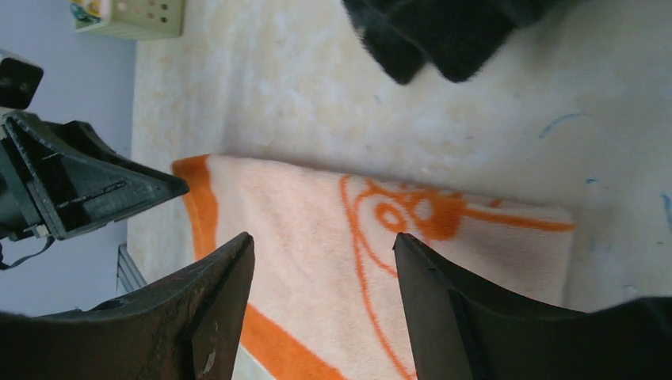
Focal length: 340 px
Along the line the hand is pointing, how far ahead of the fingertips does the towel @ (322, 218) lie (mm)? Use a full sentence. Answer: Depth-wise, along the approach, the towel @ (322, 218) lies in front of the fingers by 55 millimetres.
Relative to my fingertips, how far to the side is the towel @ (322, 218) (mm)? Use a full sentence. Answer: Laterally, the towel @ (322, 218) lies away from the gripper tips by 5 millimetres to the left.
